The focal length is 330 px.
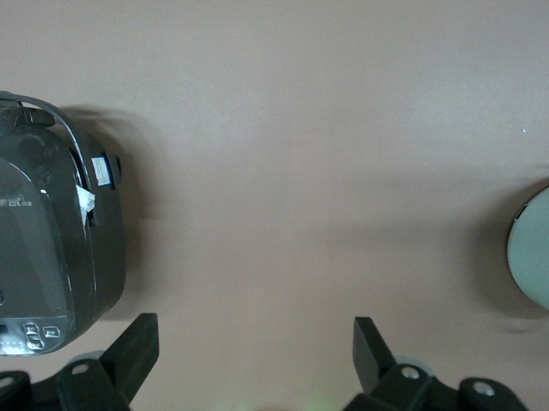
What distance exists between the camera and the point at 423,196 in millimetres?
594

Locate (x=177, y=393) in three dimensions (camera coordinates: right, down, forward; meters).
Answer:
(-0.212, 0.392, 0.699)

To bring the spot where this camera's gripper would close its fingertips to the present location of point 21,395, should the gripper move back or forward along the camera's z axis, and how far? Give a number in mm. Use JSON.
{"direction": "back", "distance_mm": 68}

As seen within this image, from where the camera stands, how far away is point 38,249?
0.445 metres

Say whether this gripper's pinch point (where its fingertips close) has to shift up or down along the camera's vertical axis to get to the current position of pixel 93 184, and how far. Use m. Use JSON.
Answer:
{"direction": "up", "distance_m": 0.099}

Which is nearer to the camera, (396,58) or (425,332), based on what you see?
(396,58)

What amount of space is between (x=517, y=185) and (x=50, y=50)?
85.6 cm

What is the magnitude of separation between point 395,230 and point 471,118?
0.757 ft

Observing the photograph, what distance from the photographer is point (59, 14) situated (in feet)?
1.858

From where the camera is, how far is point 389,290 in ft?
2.068

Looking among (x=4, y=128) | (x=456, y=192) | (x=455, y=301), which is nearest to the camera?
(x=4, y=128)

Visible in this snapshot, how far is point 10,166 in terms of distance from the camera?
0.424 m

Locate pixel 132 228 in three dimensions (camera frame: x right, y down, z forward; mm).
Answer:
(-277, 36, 634)

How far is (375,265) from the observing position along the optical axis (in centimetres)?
62.3

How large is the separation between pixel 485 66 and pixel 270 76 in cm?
35.8

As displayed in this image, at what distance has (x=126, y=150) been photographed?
0.605 m

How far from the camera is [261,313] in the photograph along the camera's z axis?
654mm

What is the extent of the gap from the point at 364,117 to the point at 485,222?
0.290m

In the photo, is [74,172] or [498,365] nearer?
[74,172]

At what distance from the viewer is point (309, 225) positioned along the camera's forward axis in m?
0.614

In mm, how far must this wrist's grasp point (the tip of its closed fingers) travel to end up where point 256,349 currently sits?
553

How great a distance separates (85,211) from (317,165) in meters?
0.376

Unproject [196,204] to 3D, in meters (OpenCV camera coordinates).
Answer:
(-0.151, -0.009, 0.619)

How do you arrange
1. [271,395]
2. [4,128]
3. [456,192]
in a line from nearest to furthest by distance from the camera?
[4,128], [456,192], [271,395]

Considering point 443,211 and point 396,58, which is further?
point 443,211

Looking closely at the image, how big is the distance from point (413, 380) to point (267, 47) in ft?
1.857

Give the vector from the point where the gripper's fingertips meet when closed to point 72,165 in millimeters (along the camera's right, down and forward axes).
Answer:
(-283, -125, 308)
